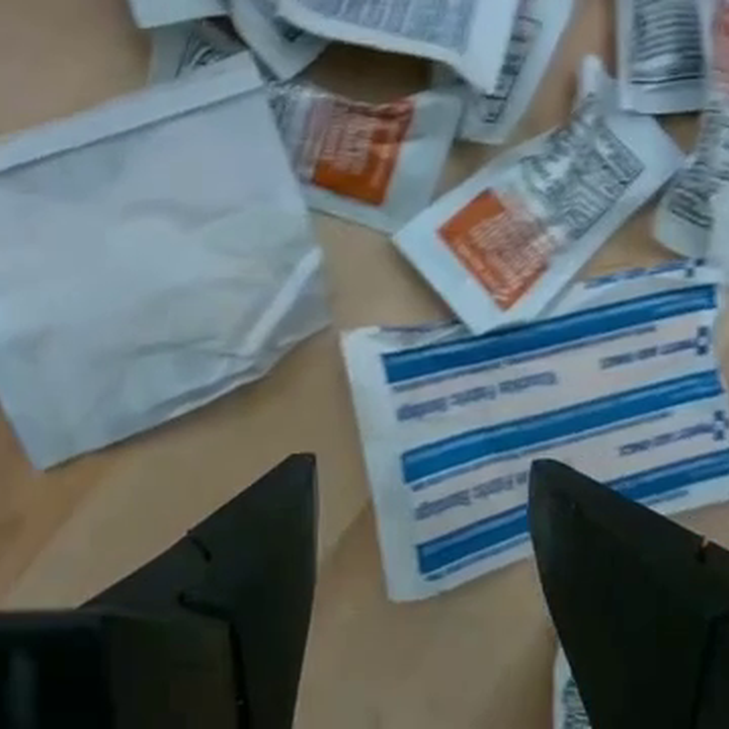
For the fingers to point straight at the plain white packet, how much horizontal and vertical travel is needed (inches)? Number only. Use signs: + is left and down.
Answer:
(2.3, -1.3)
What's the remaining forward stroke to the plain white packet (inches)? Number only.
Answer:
1.1
